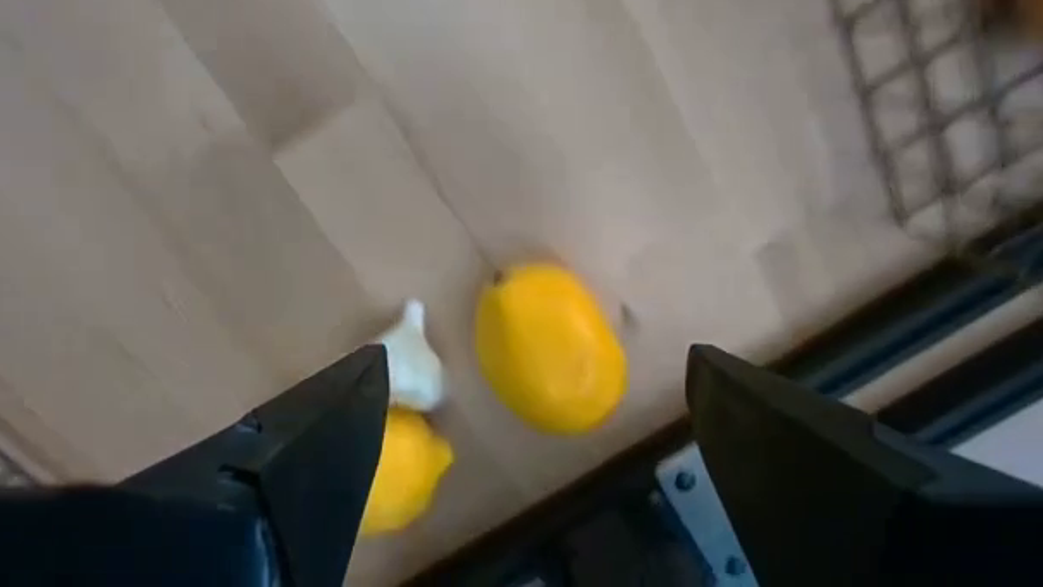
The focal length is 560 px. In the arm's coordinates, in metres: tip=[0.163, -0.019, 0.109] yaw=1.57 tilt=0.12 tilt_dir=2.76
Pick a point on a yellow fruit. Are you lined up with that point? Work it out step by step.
Yellow fruit: pixel (546, 346)
Going straight down, the gripper lands at: (506, 251)
Offset right in the image: about 0.011 m
Offset up in the image: about -0.026 m
Image right, in the arm's axes = (cos(yaw), sin(yaw)) = (cos(1.57), sin(1.57)) = (0.001, 1.000)
Image up, in the arm's axes = (-sin(yaw), cos(yaw)) = (-1.000, 0.001)
Move = offset right * image right + offset up * image up = 0.011 * (0.001, 1.000) + (-0.026) * (-1.000, 0.001) = (0.026, 0.011) m
Goal = tip + move = (0.163, -0.019) + (0.026, 0.011) = (0.189, -0.008) m
Length of the move = sqrt(0.026^2 + 0.011^2) = 0.028 m
Lined up (within 0.02 m)? 0.028 >= 0.02, so no
